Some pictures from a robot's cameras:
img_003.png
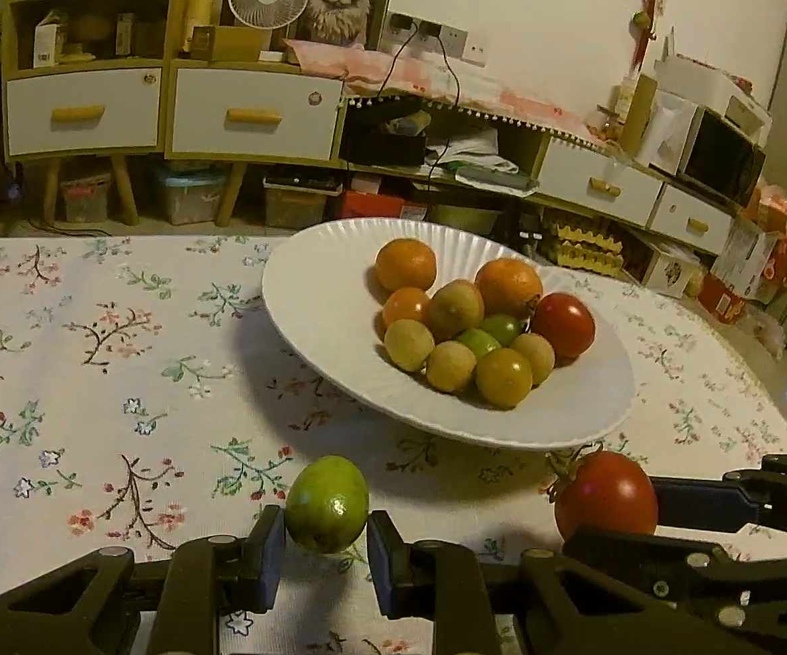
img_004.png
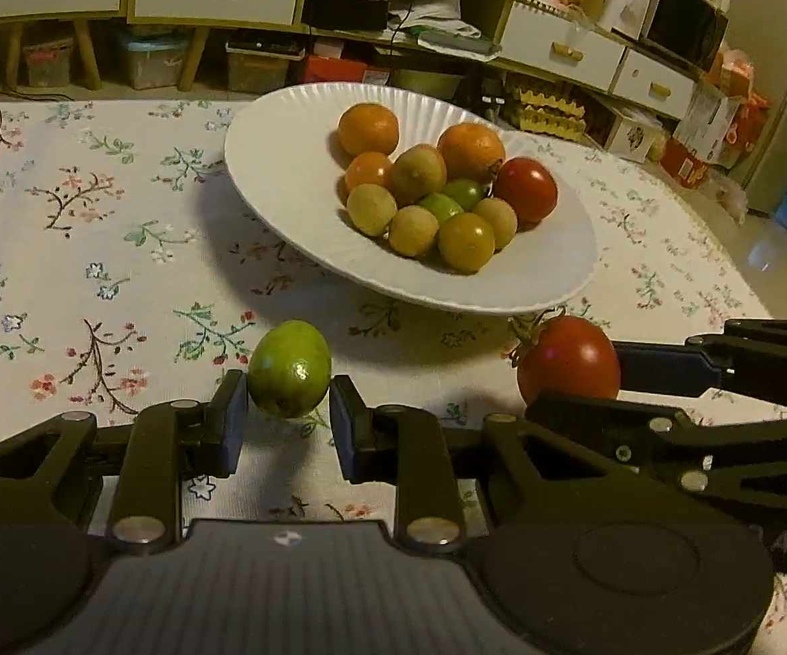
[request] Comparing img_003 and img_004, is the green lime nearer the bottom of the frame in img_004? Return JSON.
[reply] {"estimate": "no"}
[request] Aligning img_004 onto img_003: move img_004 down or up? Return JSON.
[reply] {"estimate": "down"}
